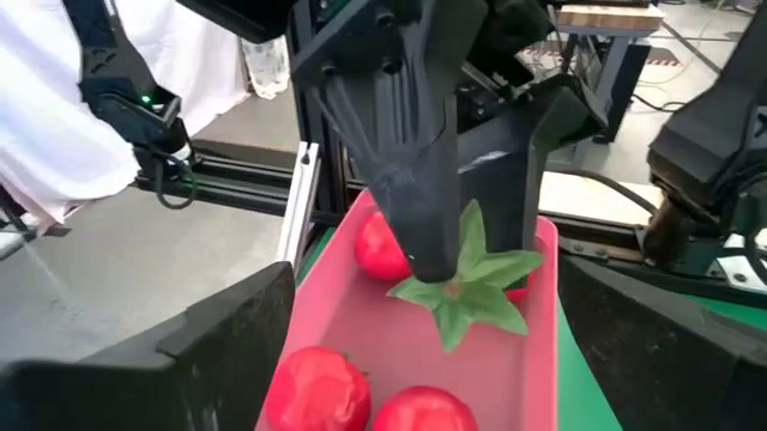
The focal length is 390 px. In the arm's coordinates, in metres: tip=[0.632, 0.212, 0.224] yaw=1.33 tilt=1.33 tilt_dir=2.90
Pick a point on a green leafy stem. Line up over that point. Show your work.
Green leafy stem: pixel (471, 287)
Where the gripper would land: (418, 304)
Offset right in the picture ≈ 0.016 m
Offset up in the picture ≈ 0.003 m
Picture right, in the arm's axes = (cos(yaw), sin(yaw)) = (cos(1.33), sin(1.33)) = (0.238, 0.971)
Picture up, in the arm's axes = (-sin(yaw), cos(yaw)) = (-0.971, 0.238)
Move = offset right × picture right + offset up × picture up = 0.016 × (0.238, 0.971) + 0.003 × (-0.971, 0.238) = (0.001, 0.016) m
Goal = tip + move = (0.632, 0.212) + (0.001, 0.016) = (0.633, 0.228) m
Length of the move = √(0.001² + 0.016²) = 0.016 m
Already lined up (within 0.02 m)? 0.016 < 0.02, so yes
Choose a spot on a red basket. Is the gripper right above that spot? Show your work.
Red basket: pixel (396, 329)
Where the gripper would land: (418, 304)
Offset right in the picture ≈ 0.001 m
Offset up in the picture ≈ 0.153 m, after correcting for the viewing angle (in raw pixels, the point is below the landing spot)
Picture right, in the arm's axes = (cos(yaw), sin(yaw)) = (cos(1.33), sin(1.33)) = (0.238, 0.971)
Picture up, in the arm's axes = (-sin(yaw), cos(yaw)) = (-0.971, 0.238)
Move = offset right × picture right + offset up × picture up = 0.001 × (0.238, 0.971) + 0.153 × (-0.971, 0.238) = (-0.148, 0.037) m
Goal = tip + move = (0.632, 0.212) + (-0.148, 0.037) = (0.484, 0.249) m
Length of the move = √((-0.148)² + 0.037²) = 0.153 m
Lined up (within 0.02 m)? 0.153 ≥ 0.02, so no
